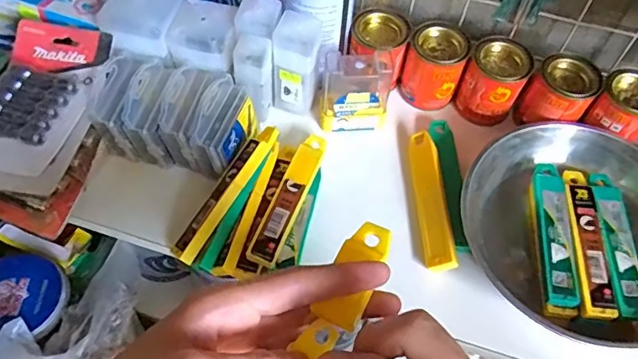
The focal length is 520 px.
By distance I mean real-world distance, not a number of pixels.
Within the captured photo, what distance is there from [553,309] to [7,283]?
58.7cm

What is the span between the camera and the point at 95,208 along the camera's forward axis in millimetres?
451

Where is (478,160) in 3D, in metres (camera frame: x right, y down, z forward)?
(0.137, -0.016, 0.446)

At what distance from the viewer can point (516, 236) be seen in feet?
1.519

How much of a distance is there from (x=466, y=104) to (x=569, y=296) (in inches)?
7.98

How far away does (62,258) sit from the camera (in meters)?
0.652

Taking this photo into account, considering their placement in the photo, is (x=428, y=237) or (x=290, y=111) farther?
(x=290, y=111)

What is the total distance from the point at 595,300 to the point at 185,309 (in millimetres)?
322

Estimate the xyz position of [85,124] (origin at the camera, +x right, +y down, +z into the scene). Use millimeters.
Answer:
(-195, -46, 433)

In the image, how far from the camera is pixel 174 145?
448 mm

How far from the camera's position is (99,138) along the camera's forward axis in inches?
17.86

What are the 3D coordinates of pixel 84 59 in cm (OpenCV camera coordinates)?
(-20.5, -10.5, 45.3)

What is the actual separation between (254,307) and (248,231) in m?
0.186

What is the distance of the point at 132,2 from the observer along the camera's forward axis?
1.500ft

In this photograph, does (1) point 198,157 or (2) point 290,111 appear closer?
(1) point 198,157

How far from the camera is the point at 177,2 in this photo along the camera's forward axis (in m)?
0.460

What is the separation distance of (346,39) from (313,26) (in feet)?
0.201

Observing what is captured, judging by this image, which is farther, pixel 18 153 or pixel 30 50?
pixel 30 50

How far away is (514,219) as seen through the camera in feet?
1.535

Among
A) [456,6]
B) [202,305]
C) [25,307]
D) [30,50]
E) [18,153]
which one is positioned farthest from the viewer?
[25,307]

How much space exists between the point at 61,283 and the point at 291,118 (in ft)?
1.167

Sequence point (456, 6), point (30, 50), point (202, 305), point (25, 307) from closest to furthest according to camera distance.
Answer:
point (202, 305), point (30, 50), point (456, 6), point (25, 307)

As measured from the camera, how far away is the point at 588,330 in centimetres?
40.6
